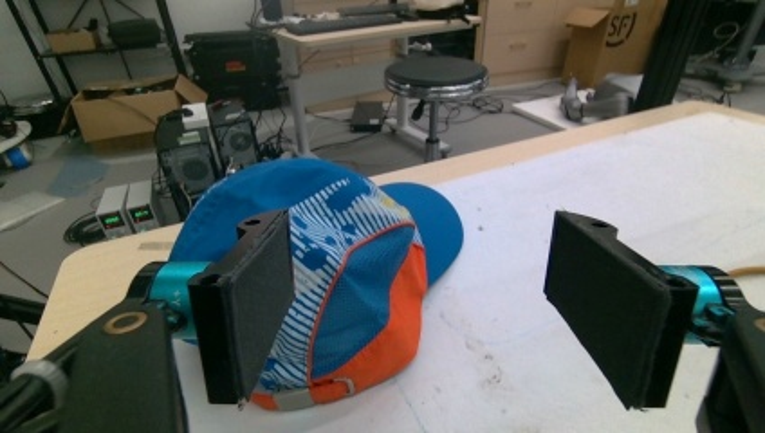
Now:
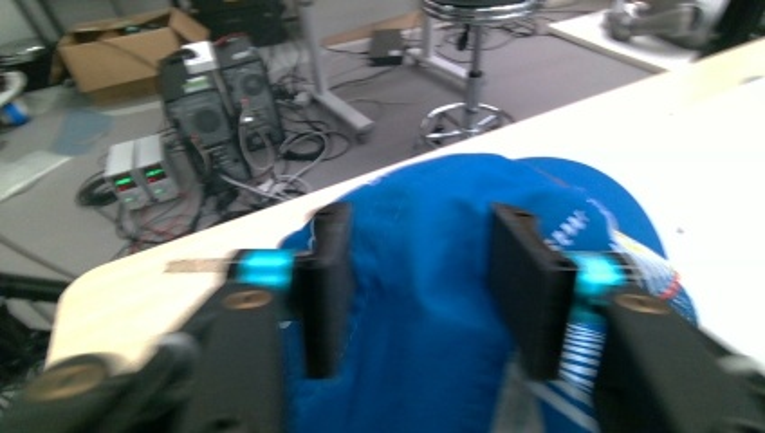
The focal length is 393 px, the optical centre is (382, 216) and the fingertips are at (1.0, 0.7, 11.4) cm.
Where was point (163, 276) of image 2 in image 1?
[137, 252]
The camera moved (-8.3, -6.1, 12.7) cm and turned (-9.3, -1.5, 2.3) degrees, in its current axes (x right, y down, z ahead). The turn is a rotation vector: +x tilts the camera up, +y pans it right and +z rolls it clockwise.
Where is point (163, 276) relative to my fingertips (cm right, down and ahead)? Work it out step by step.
In image 1: (137, 252)
Lens distortion: small
Corrected for the turn = (137, 252) rotated by (9.3, 1.5, -2.3) degrees = (152, 197)
Parallax in y = 197 - 276 = -79 px
Pixels from centre = 197 - 216 = -19 px
Depth = (focal length * move down - pixels from centre * move ahead) / parallax = (393 * (-6.1) - (-19) * 12.7) / (-79) = (-2397.3 - (-241.3)) / (-79) = -2156 / (-79) = 27.3 cm
Right of the camera: about -15.4 cm
Down from the camera: about 4.3 cm
Offset = (right, down, depth) - fingertips = (-15.4, 4.3, 27.3) - (1.0, 0.7, 11.4) = (-16.4, 3.6, 15.9) cm
Is that point where the fingertips would close? no
